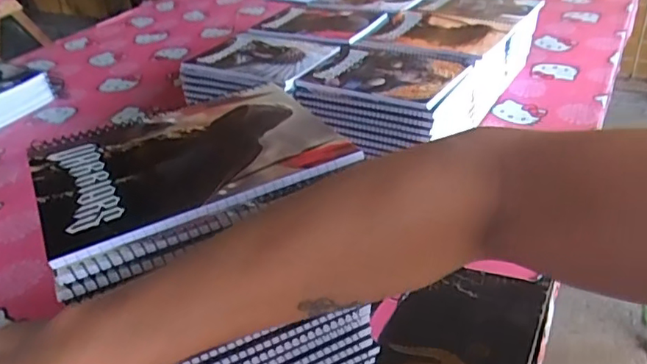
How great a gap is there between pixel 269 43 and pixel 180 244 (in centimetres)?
64.8

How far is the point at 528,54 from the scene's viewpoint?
1103 millimetres

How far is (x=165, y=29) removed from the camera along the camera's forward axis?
4.731ft

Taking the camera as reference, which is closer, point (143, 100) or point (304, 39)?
point (304, 39)

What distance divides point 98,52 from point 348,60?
75.6cm

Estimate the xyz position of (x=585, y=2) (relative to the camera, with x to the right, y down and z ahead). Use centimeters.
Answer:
(67.2, -46.0, 143.2)

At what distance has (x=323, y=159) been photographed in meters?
0.364

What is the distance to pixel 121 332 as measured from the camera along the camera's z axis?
258 millimetres

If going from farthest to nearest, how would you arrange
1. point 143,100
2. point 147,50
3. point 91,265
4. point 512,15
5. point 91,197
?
point 147,50, point 143,100, point 512,15, point 91,197, point 91,265

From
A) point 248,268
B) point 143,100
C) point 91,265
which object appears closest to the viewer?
point 248,268

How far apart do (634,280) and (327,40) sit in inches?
28.69

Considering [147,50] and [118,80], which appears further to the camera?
[147,50]

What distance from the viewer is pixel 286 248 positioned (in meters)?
0.264

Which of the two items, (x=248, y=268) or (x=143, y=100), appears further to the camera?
(x=143, y=100)

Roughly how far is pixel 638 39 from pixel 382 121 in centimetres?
155.5

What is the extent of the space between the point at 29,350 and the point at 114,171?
0.136 metres

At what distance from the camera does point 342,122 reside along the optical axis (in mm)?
754

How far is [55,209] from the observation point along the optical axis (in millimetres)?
343

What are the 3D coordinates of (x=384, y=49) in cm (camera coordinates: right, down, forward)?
(9.4, -20.5, 86.3)

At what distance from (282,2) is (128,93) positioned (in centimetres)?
61.0

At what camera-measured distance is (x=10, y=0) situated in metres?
2.363

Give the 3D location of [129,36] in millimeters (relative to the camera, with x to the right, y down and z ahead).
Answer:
(-497, -372, 1417)

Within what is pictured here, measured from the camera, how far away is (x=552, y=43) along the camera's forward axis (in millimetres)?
1196
